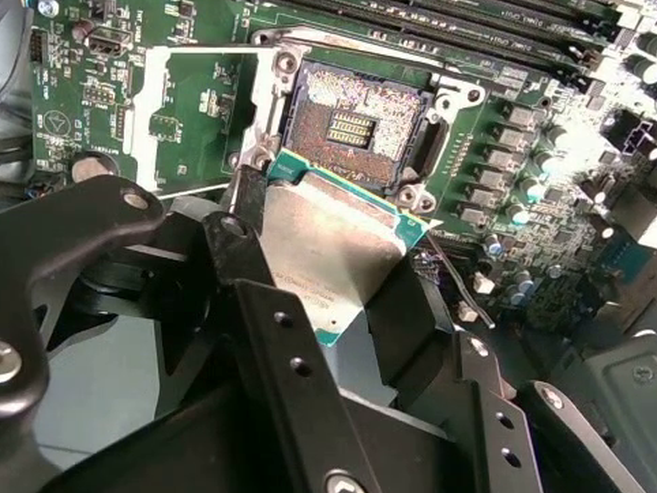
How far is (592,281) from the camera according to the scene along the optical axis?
11.51 inches

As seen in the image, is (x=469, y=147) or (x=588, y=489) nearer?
(x=588, y=489)

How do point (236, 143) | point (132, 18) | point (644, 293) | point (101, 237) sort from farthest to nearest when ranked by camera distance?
point (644, 293)
point (236, 143)
point (132, 18)
point (101, 237)

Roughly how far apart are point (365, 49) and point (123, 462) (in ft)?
0.660

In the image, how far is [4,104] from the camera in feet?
0.826

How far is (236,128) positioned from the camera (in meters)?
0.247

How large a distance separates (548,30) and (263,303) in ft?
0.639

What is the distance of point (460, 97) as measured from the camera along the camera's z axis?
9.47 inches

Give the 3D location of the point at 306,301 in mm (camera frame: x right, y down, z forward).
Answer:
(-7, 16, 152)

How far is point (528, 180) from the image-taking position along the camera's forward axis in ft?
0.866

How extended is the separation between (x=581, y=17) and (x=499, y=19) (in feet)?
0.105

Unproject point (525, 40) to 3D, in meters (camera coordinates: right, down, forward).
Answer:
(0.080, -0.084, 0.229)

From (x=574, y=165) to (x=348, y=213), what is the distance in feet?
0.551

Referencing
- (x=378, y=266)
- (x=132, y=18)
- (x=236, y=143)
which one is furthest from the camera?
(x=236, y=143)

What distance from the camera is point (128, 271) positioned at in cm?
10.4

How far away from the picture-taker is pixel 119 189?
0.104m

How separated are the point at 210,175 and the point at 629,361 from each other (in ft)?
0.704

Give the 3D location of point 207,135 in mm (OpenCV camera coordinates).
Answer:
(-56, -51, 248)

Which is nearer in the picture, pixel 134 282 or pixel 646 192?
pixel 134 282

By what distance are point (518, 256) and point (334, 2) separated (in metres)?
0.160

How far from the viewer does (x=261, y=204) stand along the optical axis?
128 millimetres

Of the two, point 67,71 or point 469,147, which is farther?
point 469,147

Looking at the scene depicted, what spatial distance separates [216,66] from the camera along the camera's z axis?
23.1 centimetres
